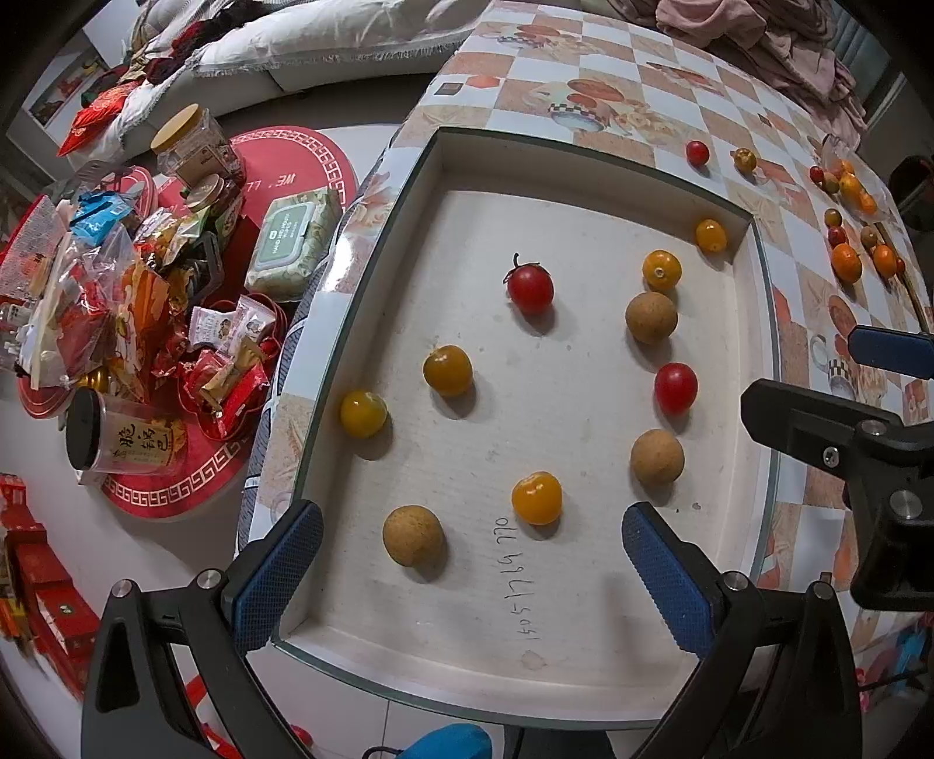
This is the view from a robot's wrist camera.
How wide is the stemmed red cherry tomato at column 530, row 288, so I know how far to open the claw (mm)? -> 25 millimeters
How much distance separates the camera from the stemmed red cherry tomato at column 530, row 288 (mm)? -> 159 millimeters.
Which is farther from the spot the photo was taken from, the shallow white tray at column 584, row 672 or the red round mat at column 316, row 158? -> Probably the red round mat.
